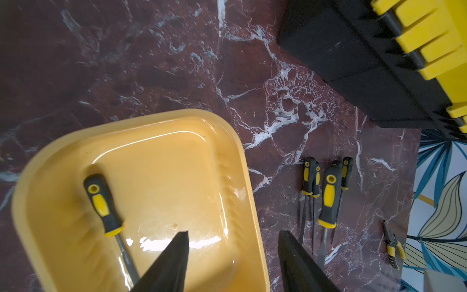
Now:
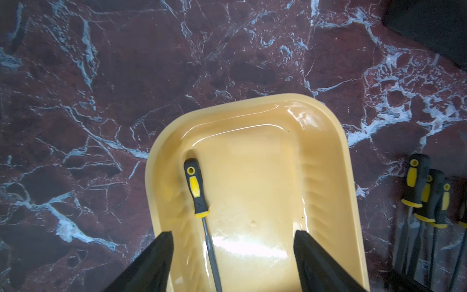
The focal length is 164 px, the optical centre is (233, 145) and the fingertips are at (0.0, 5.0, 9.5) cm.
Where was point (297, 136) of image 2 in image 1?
[211, 141]
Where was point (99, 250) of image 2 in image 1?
out of view
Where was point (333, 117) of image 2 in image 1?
[231, 130]
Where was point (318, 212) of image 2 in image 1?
[232, 205]
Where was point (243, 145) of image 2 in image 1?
[158, 153]
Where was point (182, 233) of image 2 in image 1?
[88, 257]
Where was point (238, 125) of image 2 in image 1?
[150, 134]
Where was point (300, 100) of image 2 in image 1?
[204, 116]
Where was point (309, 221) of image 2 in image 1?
[227, 213]
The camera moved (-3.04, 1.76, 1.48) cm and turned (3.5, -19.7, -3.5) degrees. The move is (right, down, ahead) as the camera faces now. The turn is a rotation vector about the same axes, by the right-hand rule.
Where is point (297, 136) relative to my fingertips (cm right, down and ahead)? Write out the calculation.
In image 1: (211, 141)
Lens distortion: small
With the camera's turn undone = (211, 141) rotated by (-3.5, 19.7, 3.5) degrees = (268, 152)
Parallax in x = 268 − 297 = -29 px
Pixels from centre = 268 − 233 = 35 px
Depth = (focal length × move right − pixels from centre × move ahead) ÷ parallax = (164 × (-3.04) − 35 × 1.48) ÷ (-29) = (-498.56 − 51.8) ÷ (-29) = -550.36 ÷ (-29) = 19.0 cm
Right of the camera ≈ 7.5 cm
Down from the camera ≈ -0.9 cm
From the fingertips = (right, down, depth) − fingertips = (7.5, -0.9, 19.0) − (0.0, 5.0, 9.5) = (7.5, -5.9, 9.5) cm
Between the fingers? no
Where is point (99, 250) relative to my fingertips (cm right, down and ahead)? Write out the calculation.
In image 1: out of view, so can't triangulate
Depth ≈ 18.5 cm
Right of the camera ≈ -15.1 cm
Down from the camera ≈ 11.2 cm
From the fingertips = (right, down, depth) − fingertips = (-15.1, 11.2, 18.5) − (0.0, 5.0, 9.5) = (-15.1, 6.2, 9.0) cm
Between the fingers? no
